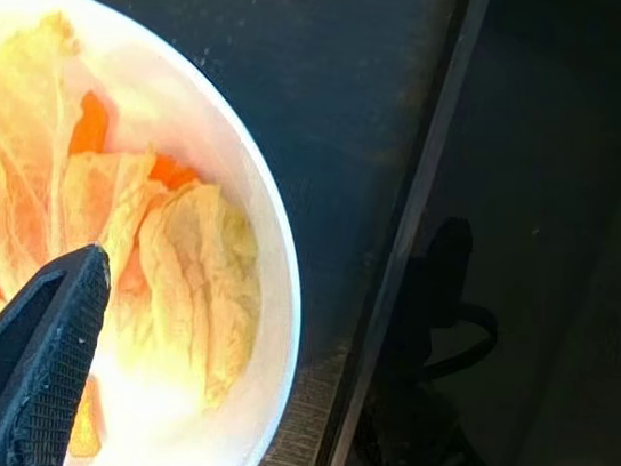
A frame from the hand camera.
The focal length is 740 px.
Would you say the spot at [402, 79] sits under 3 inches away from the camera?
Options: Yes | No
No
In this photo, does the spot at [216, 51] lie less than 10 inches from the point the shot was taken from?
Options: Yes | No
Yes
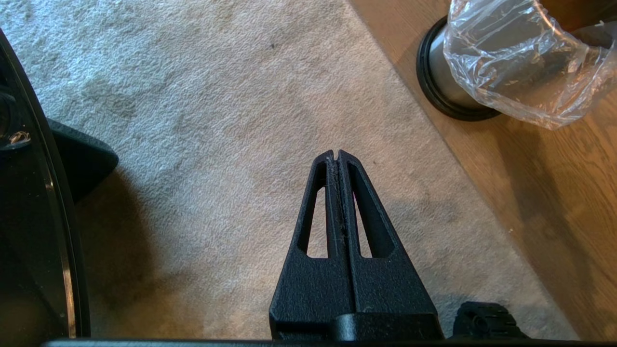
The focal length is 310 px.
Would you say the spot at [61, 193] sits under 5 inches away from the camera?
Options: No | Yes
No
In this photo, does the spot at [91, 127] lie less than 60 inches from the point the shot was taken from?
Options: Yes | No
Yes
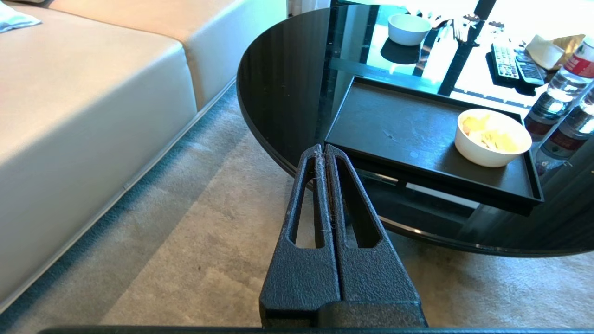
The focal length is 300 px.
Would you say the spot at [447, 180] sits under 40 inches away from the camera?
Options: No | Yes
Yes
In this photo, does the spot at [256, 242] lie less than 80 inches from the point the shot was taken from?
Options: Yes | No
Yes
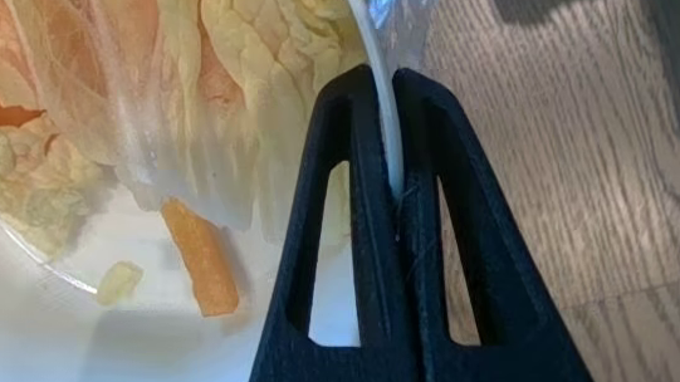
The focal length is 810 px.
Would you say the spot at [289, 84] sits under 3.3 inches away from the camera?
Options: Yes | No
No
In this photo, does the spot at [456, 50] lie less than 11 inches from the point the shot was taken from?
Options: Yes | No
No
